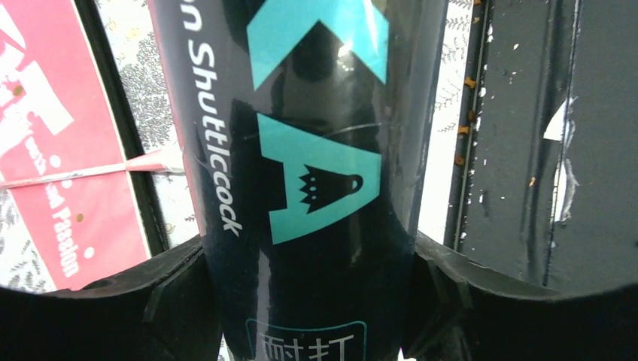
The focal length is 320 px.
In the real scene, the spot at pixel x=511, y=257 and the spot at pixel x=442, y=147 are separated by 9.7 centimetres, point to point.
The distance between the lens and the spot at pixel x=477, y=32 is 25.8 centimetres.
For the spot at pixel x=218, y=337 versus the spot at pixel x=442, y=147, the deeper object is the spot at pixel x=442, y=147.
